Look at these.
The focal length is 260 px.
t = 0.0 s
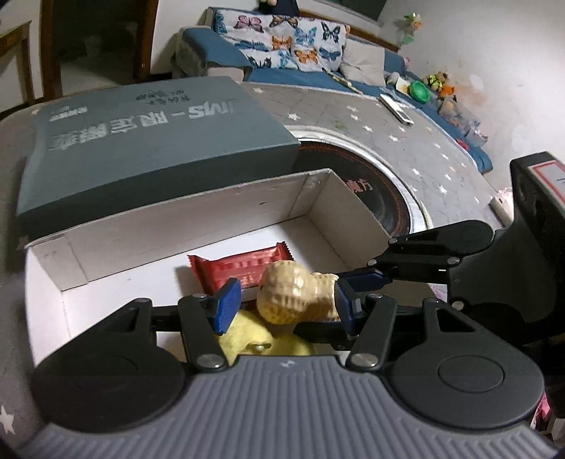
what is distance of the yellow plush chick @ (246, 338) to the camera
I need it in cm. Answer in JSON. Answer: {"result_cm": 14.6}
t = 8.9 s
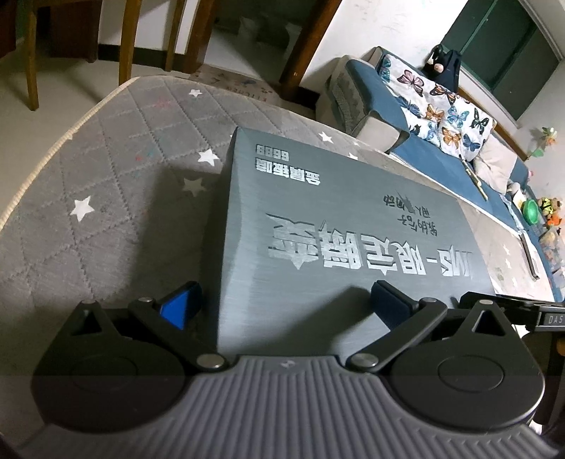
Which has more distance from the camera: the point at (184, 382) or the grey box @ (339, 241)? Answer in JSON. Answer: {"result": "grey box @ (339, 241)"}
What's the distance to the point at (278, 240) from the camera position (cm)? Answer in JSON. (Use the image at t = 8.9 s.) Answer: {"result_cm": 15.1}
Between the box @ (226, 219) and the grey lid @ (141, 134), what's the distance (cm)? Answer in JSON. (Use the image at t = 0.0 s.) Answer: {"result_cm": 11.8}
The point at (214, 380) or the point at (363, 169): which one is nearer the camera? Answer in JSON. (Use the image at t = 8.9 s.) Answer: {"result": "point at (214, 380)"}
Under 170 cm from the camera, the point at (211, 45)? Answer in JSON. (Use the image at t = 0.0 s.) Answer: {"result": true}
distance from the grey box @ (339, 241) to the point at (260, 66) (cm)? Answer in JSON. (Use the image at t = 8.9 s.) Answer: {"result_cm": 250.2}
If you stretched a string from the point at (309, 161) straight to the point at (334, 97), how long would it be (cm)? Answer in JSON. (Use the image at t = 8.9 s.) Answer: {"result_cm": 144.0}
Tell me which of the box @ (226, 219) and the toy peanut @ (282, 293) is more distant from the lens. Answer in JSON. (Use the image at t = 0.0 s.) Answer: {"result": "box"}
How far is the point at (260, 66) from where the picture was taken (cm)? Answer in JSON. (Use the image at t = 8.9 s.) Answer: {"result_cm": 218.7}
